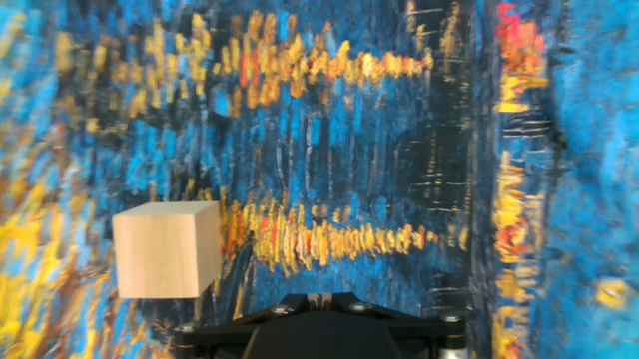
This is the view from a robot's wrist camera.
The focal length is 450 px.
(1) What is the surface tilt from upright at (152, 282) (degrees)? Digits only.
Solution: 89
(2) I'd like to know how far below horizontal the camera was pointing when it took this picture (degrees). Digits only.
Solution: 82
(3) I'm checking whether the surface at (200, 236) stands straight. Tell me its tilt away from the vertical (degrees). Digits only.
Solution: 2
